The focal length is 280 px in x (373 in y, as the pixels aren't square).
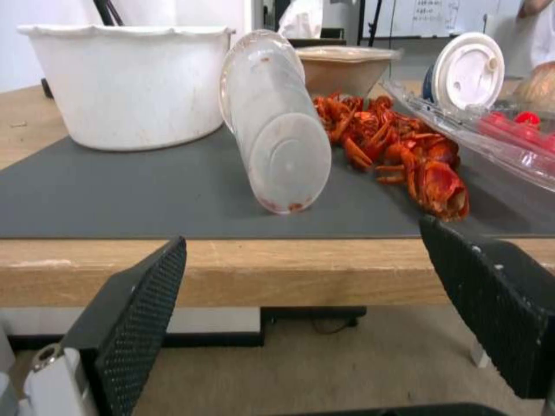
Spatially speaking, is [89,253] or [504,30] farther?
[504,30]

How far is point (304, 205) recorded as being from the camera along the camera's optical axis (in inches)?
7.89

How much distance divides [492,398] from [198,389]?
3.298 ft

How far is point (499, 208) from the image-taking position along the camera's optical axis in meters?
0.206

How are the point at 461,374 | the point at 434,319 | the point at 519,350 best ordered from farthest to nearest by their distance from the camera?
the point at 434,319
the point at 461,374
the point at 519,350

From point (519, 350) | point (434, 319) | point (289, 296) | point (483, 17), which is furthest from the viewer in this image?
point (483, 17)

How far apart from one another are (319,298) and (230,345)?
103.0 cm

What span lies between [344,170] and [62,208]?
230 millimetres

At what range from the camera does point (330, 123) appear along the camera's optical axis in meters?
0.315

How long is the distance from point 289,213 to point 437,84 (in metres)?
0.317

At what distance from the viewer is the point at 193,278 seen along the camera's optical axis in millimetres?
159

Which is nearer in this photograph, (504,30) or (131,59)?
(131,59)

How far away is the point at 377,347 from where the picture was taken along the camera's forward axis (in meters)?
1.097

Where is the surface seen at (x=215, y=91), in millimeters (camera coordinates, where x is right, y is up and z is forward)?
(-72, 106, 327)

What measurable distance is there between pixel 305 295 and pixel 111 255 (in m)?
0.116

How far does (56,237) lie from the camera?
179 millimetres

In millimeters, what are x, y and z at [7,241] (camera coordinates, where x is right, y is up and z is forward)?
(-172, -14, 177)

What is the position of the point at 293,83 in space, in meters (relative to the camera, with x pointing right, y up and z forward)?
(0.012, 0.070, 0.204)

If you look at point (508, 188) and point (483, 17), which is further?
point (483, 17)

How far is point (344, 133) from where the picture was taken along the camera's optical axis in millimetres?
295

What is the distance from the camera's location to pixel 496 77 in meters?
0.370

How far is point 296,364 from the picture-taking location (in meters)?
1.041

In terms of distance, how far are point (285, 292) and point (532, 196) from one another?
212 mm
